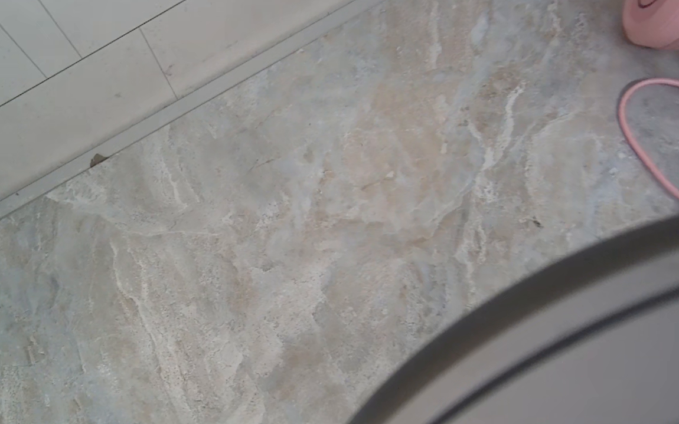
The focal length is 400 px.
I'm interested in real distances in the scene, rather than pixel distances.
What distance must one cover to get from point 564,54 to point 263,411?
16.33 inches

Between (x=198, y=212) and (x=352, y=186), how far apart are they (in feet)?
0.494

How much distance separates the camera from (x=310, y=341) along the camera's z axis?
32.8 centimetres

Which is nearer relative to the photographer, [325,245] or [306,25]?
[325,245]

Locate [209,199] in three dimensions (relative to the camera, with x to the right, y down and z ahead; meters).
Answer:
(-0.131, -0.010, 0.384)

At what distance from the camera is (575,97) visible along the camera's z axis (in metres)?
0.418

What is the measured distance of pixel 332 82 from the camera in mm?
434

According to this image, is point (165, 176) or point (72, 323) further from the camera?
point (165, 176)

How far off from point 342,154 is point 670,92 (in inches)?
11.33

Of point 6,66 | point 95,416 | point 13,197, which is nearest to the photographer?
point 95,416

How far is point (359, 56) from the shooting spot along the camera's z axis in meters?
0.446

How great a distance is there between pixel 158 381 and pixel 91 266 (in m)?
0.132

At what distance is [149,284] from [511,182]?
0.341 m

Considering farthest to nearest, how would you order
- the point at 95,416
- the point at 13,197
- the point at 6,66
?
the point at 13,197 → the point at 6,66 → the point at 95,416

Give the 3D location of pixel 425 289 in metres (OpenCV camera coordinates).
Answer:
(0.071, 0.064, 0.345)

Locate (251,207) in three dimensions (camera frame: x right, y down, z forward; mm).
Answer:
(-88, -2, 380)

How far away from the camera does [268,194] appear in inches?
15.15

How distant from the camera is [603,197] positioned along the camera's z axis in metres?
0.377

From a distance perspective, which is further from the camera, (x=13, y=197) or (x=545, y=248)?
(x=13, y=197)

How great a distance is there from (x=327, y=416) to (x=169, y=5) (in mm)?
376

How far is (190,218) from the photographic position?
1.235 ft

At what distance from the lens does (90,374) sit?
1.036ft

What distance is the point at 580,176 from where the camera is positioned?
38.5cm
